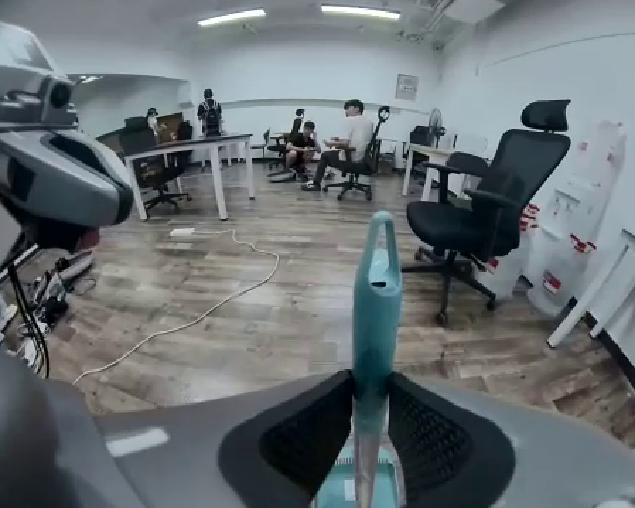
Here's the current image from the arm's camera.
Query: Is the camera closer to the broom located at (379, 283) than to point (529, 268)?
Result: yes
